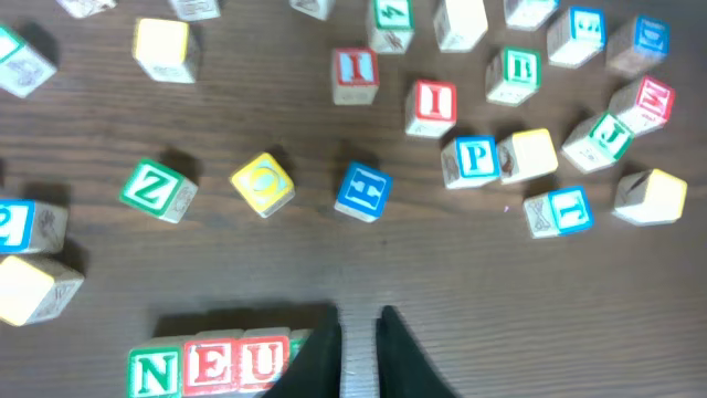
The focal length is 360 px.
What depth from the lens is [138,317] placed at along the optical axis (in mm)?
235

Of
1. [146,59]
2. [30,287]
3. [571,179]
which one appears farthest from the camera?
[571,179]

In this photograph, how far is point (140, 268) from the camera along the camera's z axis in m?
0.24

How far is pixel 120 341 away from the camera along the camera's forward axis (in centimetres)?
23.1

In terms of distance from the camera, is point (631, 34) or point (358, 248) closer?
point (358, 248)

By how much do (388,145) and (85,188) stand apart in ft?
0.71

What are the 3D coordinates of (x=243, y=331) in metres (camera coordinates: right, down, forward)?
(-0.073, 0.086, 0.233)

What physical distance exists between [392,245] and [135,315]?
18.0 centimetres

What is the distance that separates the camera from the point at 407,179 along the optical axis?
27.6cm

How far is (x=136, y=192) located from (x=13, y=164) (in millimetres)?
100

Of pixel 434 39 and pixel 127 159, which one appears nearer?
pixel 127 159

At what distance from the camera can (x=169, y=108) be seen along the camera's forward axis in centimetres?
26.0

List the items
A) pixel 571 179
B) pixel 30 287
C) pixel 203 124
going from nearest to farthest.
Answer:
pixel 30 287 < pixel 203 124 < pixel 571 179

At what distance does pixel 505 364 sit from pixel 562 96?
8.89 inches

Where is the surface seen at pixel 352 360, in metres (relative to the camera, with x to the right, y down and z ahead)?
(-0.002, 0.112, 0.249)

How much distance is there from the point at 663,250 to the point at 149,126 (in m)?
0.42

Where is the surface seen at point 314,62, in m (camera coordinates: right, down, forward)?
(-0.033, -0.108, 0.282)

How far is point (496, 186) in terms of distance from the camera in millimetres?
285

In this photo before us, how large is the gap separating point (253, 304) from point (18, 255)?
0.454 ft

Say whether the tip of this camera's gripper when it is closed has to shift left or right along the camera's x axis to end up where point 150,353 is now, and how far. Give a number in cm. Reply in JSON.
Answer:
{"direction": "left", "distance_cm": 11.7}

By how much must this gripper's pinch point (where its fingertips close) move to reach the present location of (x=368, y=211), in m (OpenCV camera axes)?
(0.009, -0.025, 0.142)

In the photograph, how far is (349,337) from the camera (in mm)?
251

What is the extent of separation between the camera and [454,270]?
0.27 metres

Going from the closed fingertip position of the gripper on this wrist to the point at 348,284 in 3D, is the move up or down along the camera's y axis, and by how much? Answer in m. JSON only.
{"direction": "down", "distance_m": 0.027}

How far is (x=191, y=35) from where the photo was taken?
25.2 cm

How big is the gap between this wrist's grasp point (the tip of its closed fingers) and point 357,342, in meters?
0.17

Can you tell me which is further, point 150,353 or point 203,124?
point 203,124
